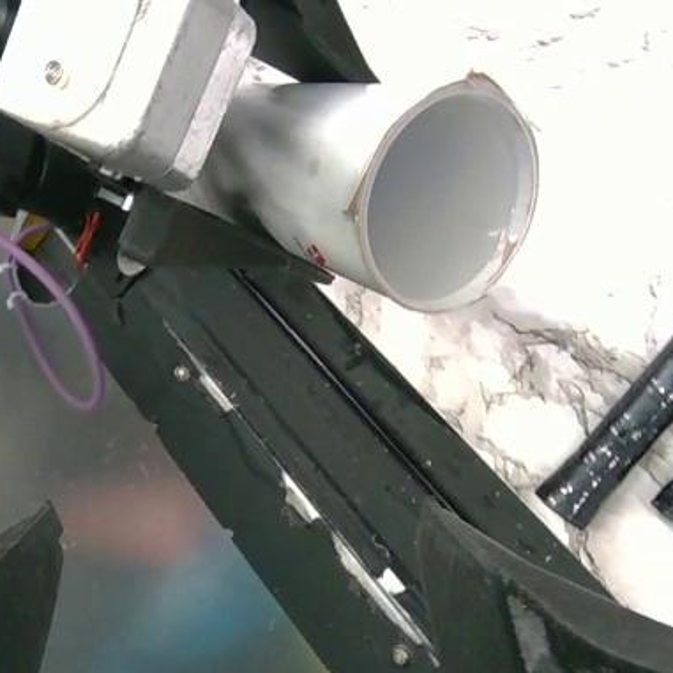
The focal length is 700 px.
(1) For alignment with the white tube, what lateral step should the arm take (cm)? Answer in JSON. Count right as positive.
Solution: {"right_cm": 4.8}
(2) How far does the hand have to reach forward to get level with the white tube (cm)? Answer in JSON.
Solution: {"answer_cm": 10.9}
